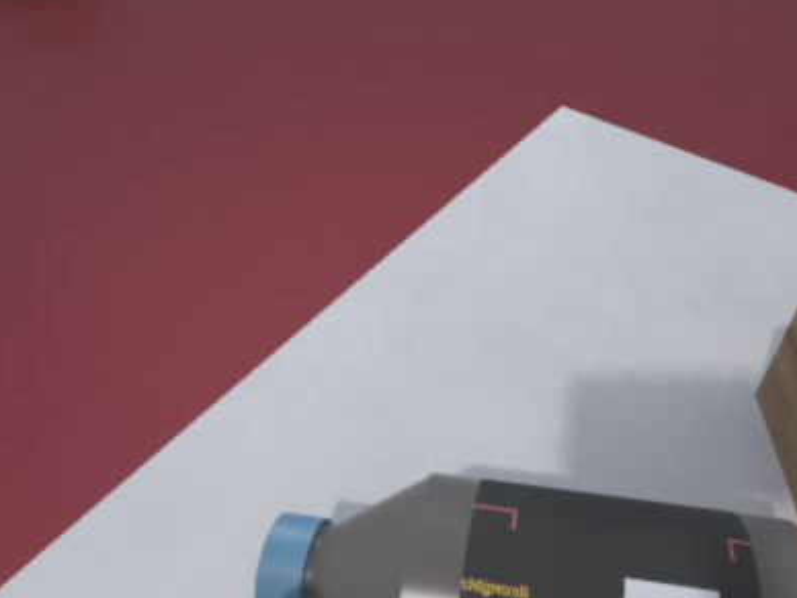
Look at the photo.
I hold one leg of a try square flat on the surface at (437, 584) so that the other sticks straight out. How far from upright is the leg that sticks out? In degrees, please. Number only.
18
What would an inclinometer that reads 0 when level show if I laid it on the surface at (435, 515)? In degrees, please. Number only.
15
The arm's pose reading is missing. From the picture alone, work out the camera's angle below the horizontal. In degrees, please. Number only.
47
